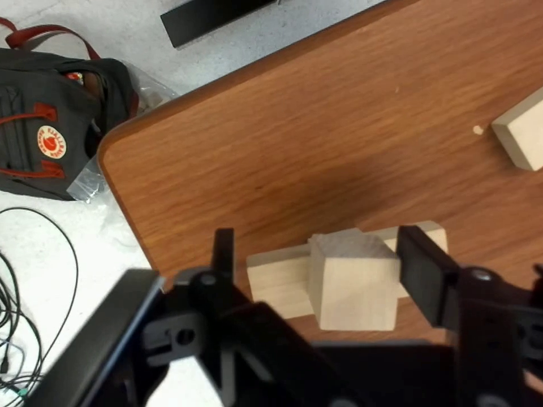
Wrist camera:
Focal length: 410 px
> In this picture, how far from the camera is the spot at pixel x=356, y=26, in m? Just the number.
0.207
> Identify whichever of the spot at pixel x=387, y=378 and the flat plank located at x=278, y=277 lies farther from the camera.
flat plank located at x=278, y=277
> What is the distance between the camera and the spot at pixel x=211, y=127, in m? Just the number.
0.213
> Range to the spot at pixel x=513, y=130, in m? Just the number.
0.203
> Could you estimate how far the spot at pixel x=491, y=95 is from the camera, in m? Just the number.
0.214
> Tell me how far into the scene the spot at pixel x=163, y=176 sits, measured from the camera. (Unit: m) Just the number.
0.218
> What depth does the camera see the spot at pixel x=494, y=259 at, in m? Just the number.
0.232
